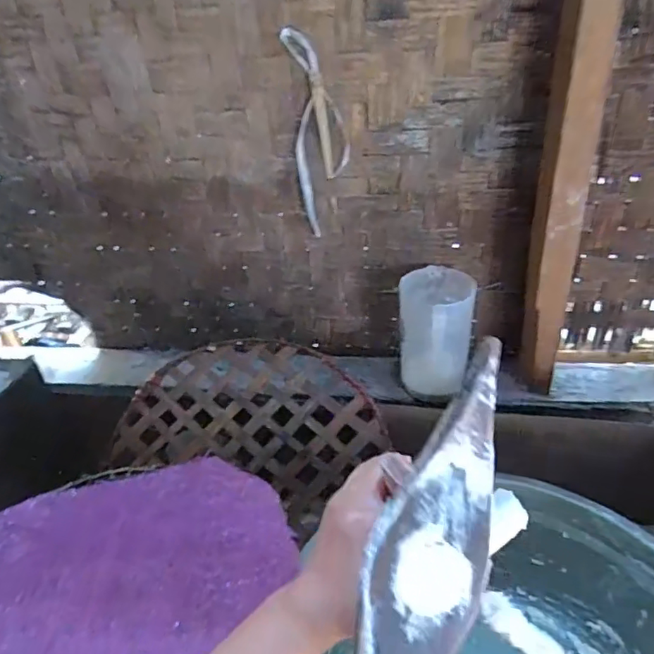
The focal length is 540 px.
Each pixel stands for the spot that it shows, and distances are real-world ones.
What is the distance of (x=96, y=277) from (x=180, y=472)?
50.5 cm

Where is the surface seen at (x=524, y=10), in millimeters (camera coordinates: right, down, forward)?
(227, -362, 617)

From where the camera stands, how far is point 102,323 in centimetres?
103.8

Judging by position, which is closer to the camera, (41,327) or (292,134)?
(292,134)

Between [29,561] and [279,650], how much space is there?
34.6 centimetres

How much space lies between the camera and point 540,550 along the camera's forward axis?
646 millimetres

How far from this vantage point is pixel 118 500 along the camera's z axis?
1.930ft

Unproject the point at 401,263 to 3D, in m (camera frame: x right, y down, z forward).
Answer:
(0.117, -0.100, 0.845)

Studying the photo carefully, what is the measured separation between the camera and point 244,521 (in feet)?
1.788

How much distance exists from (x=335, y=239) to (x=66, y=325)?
0.624 m

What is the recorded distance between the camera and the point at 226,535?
0.531 metres

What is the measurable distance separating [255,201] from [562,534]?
0.602 m

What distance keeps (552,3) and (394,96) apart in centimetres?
20.1

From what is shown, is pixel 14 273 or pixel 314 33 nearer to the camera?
pixel 314 33

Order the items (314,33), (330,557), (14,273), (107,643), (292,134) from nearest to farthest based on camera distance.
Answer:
1. (330,557)
2. (107,643)
3. (314,33)
4. (292,134)
5. (14,273)

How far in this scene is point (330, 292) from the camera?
90.0 centimetres

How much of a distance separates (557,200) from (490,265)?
17.8 cm

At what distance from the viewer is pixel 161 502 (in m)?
0.576

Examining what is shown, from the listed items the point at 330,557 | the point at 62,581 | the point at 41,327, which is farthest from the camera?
the point at 41,327

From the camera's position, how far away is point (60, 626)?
47.0cm

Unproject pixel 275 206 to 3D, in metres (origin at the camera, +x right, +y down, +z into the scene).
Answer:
(-0.078, -0.182, 0.810)

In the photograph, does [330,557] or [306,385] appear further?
[306,385]

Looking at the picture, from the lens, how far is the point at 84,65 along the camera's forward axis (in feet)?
2.391
